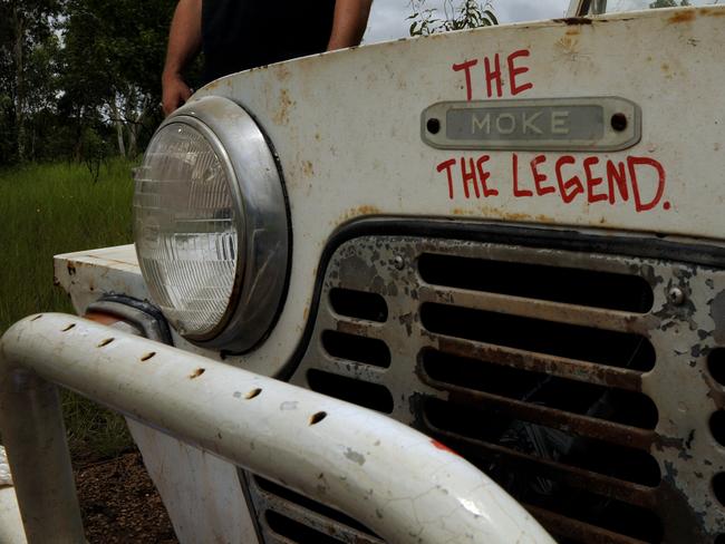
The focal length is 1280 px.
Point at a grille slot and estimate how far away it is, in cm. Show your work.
Position in the image: (539, 446)
Edges: (423, 415), (659, 477)
Size in pixels = √((659 - 423)² + (477 - 415)²) = 244 px
Actual size ≈ 18.0 cm
Distance = focal length · actual size / size in pixels = 1280 · 18.0 / 244 = 94.4 cm
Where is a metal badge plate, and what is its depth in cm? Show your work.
Position in the image: (532, 124)
Edges: (421, 126), (639, 124)
Size in pixels = √((639 - 421)² + (126 - 124)²) = 218 px
Actual size ≈ 14.9 cm
Distance = focal length · actual size / size in pixels = 1280 · 14.9 / 218 = 87.5 cm
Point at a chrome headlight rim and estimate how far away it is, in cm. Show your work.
Position in the image: (250, 221)
Edges: (230, 100), (259, 341)
Size in pixels = √((259 - 230)² + (341 - 100)²) = 243 px
Actual size ≈ 19.6 cm
Distance = focal length · actual size / size in pixels = 1280 · 19.6 / 243 = 103.2 cm
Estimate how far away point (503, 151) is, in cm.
89.1
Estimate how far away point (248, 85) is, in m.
1.072
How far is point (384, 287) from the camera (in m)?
0.981
